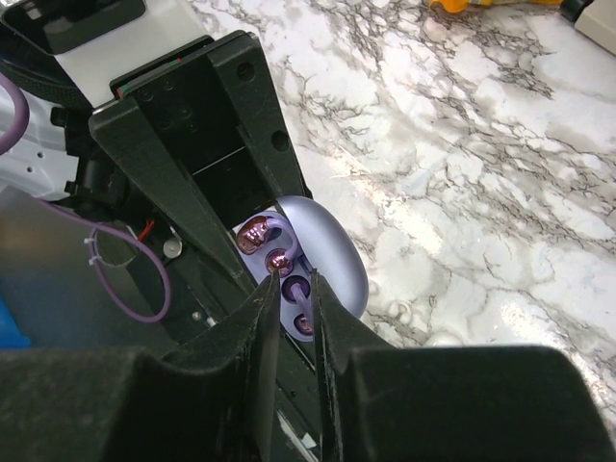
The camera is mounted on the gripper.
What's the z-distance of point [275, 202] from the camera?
Approximately 0.169 m.

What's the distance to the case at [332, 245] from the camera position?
I'd say 0.154 m.

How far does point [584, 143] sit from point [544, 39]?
It comes to 0.135 m.

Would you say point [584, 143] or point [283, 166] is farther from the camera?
Point [584, 143] is deeper.

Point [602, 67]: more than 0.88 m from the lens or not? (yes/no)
No

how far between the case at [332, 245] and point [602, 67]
~0.442 m

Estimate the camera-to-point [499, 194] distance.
About 0.415 m from the camera.

